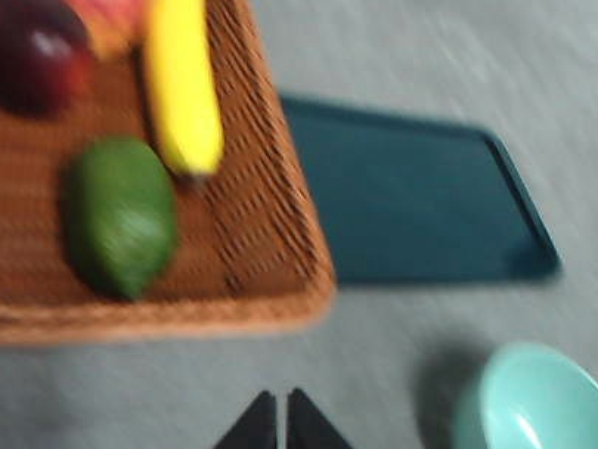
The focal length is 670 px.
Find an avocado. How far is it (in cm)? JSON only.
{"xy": [120, 217], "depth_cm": 31.0}
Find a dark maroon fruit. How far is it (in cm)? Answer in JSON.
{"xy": [28, 46], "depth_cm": 33.3}
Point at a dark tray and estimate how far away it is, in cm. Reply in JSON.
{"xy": [414, 192], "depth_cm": 52.3}
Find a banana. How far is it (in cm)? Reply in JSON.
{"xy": [179, 34], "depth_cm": 40.2}
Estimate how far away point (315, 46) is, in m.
0.56
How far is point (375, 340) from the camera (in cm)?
42.8
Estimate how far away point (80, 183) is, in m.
0.32
